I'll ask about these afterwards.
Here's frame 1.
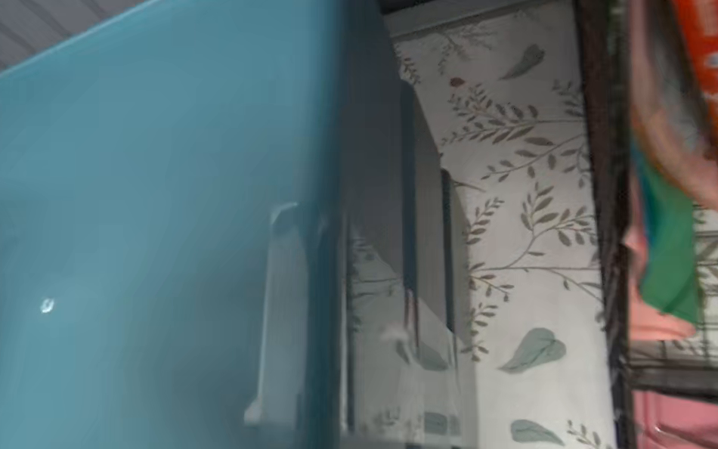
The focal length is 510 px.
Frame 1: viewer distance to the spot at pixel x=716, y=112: 23 cm
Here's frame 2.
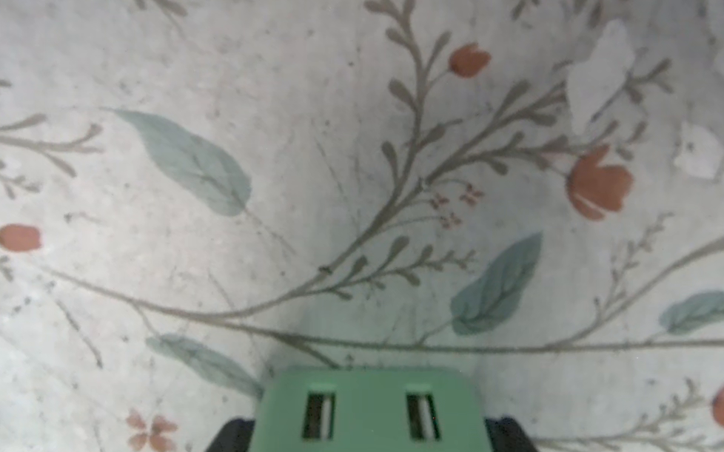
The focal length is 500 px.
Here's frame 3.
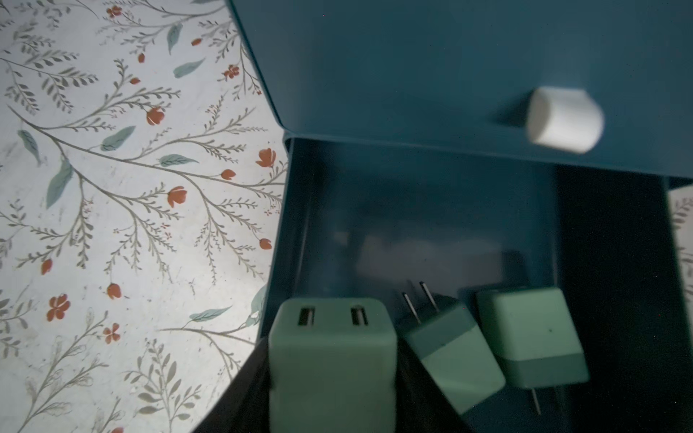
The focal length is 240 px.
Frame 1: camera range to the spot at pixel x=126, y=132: 16 cm
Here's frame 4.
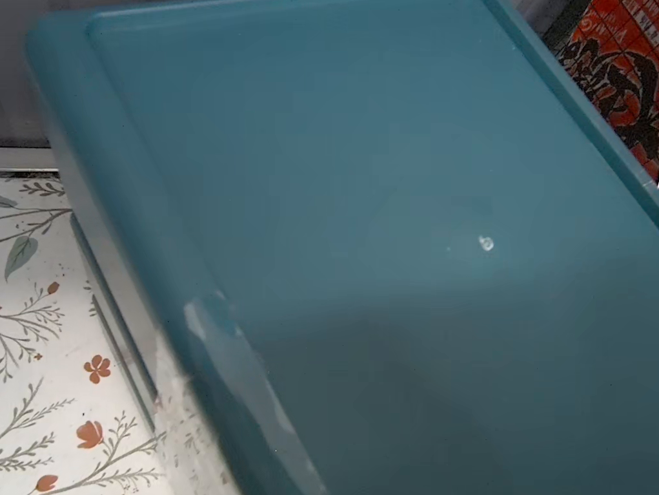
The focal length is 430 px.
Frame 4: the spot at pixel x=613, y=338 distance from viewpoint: 13 cm
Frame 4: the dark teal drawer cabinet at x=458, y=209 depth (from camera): 14 cm
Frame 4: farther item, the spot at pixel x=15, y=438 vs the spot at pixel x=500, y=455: the spot at pixel x=15, y=438
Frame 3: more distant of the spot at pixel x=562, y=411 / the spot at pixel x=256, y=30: the spot at pixel x=562, y=411
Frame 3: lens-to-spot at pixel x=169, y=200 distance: 19 cm
